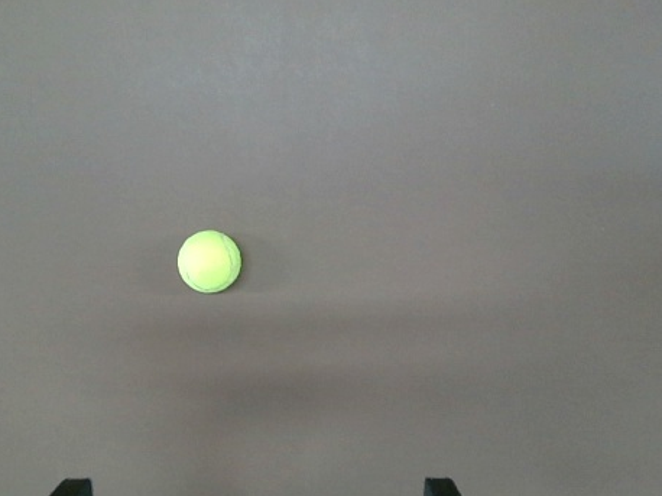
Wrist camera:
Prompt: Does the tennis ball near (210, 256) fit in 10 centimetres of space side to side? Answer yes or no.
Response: Yes.

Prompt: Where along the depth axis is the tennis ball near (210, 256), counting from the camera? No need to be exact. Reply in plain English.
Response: The tennis ball near (210, 256) has a depth from the camera of 58 centimetres.

